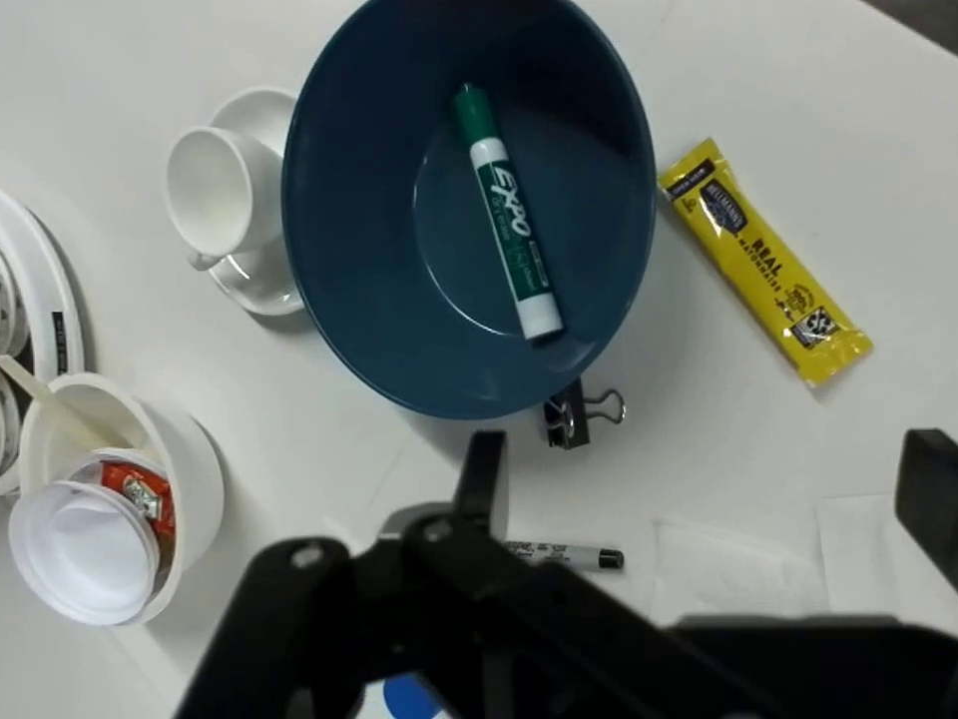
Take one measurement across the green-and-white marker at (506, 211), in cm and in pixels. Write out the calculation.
Real size ~ 12.2 cm
Edges: (466, 84), (545, 334)
Apparent size = sqrt((545 - 466)**2 + (334 - 84)**2) = 262 px
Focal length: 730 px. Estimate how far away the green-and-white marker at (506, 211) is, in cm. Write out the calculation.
Depth = focal length * real size / apparent size = 730 * 12.2 / 262 = 34.0 cm
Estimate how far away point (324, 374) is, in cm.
42.1
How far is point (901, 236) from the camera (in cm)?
28.1
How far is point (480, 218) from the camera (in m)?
0.356
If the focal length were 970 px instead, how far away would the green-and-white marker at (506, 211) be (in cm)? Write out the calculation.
Depth = focal length * real size / apparent size = 970 * 12.2 / 262 = 45.2 cm
